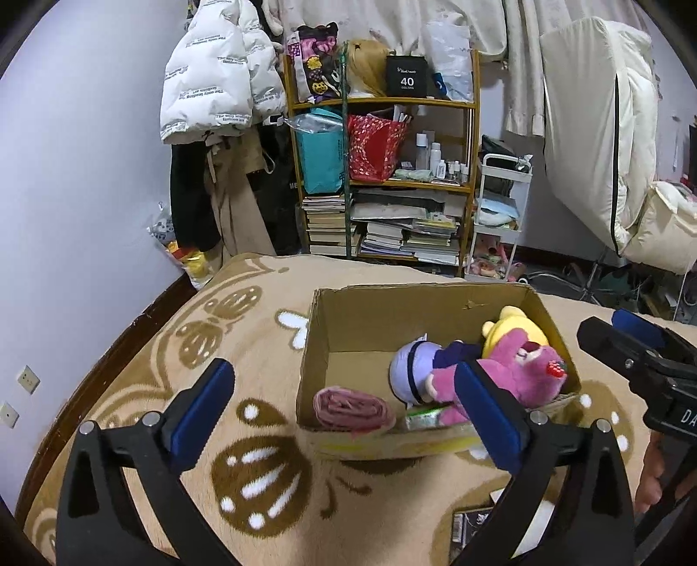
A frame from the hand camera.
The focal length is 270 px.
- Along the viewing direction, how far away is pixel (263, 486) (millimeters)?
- 203 millimeters
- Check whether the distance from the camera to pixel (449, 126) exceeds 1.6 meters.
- no
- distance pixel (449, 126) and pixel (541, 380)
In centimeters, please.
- 114.8 centimeters
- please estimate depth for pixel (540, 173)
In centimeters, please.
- 92.2 centimeters
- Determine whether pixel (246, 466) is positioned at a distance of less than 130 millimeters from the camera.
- no
